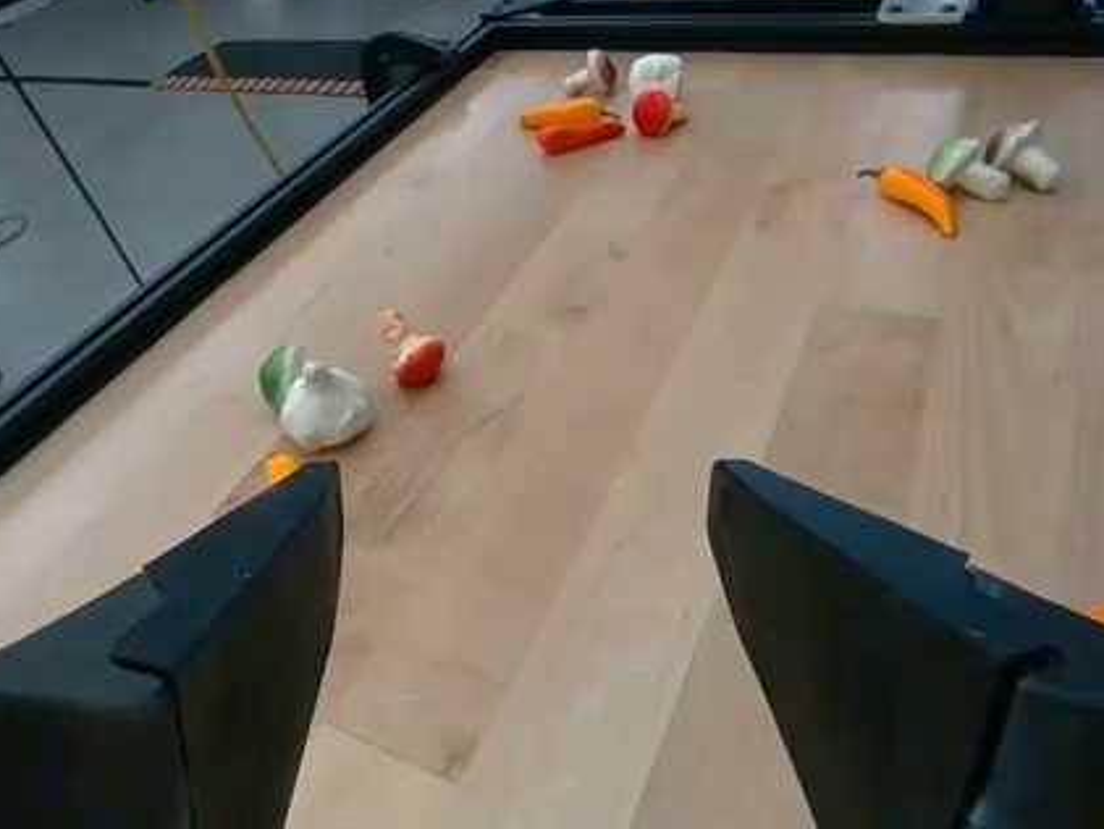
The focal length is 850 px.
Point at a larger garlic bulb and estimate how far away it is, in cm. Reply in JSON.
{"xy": [326, 410], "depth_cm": 34.0}
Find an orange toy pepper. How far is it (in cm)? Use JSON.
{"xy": [903, 184], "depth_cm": 40.9}
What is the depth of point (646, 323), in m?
0.379
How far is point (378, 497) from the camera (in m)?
0.327
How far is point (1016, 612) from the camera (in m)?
0.066
